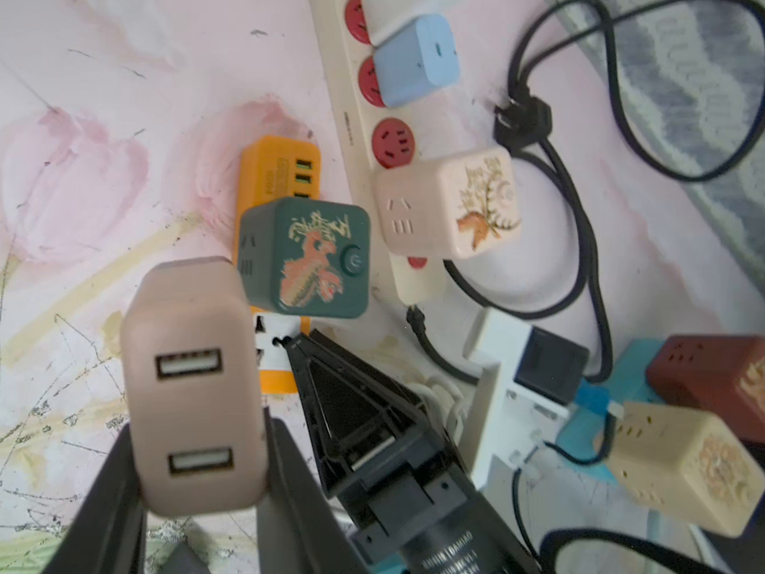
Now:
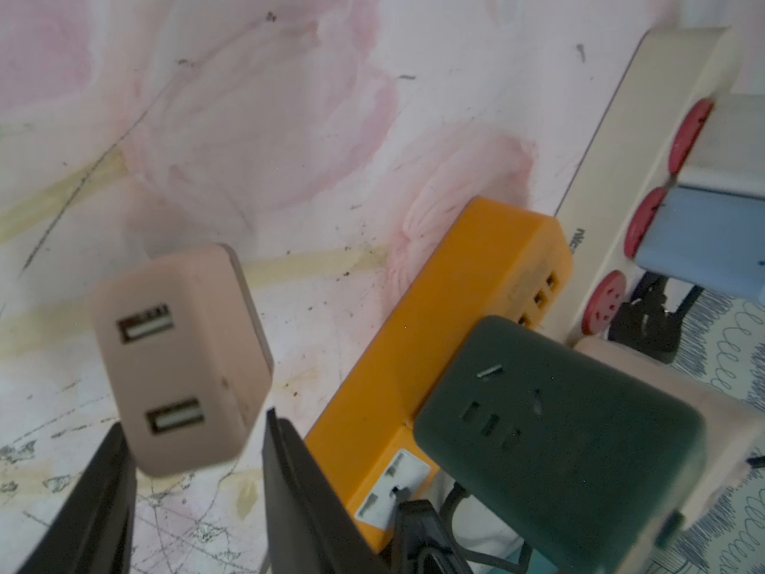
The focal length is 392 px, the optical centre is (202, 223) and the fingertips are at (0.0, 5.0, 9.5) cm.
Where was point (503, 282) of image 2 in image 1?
[254, 187]
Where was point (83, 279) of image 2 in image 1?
[27, 314]
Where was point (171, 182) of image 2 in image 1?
[43, 253]
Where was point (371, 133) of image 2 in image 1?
[137, 168]
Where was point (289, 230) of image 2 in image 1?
[121, 238]
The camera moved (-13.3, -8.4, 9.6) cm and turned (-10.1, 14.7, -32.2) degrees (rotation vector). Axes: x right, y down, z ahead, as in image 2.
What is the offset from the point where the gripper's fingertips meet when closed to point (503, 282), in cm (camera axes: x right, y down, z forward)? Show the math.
Match in image 1: (254, 187)
Lens distortion: small
With the camera's turn undone = (254, 187) rotated by (10.1, -14.7, 32.2) degrees = (189, 126)
Disparity in x = 189 − 503 = -314 px
Pixels from centre = 189 − 202 = -13 px
Depth = (focal length × move right − pixels from centre × move ahead) ÷ disparity = (392 × (-13.3) − (-13) × 9.6) ÷ (-314) = (-5213.6 − (-124.8)) ÷ (-314) = -5088.8 ÷ (-314) = 16.2 cm
Right of the camera ≈ 12.5 cm
Down from the camera ≈ 2.3 cm
Offset = (right, down, depth) − fingertips = (12.5, 2.3, 16.2) − (0.0, 5.0, 9.5) = (12.5, -2.7, 6.7) cm
Between the fingers? no
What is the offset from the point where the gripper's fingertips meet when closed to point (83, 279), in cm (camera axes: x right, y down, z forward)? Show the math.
Match in image 1: (27, 314)
Lens distortion: small
With the camera's turn undone = (27, 314) rotated by (10.1, -14.7, 32.2) degrees = (-114, 100)
Disparity in x = -114 − 83 = -197 px
Pixels from centre = -114 − 202 = -316 px
Depth = (focal length × move right − pixels from centre × move ahead) ÷ disparity = (392 × (-13.3) − (-316) × 9.6) ÷ (-197) = (-5213.6 − (-3033.6)) ÷ (-197) = -2180 ÷ (-197) = 11.1 cm
Right of the camera = (x − centre x) × depth ÷ focal length = (83 − 202) × 11.1 ÷ 392 = -3.4 cm
Down from the camera = (y − centre y) × depth ÷ focal length = (279 − 223) × 11.1 ÷ 392 = 1.6 cm
Offset = (right, down, depth) − fingertips = (-3.4, 1.6, 11.1) − (0.0, 5.0, 9.5) = (-3.4, -3.4, 1.6) cm
Between the fingers? no
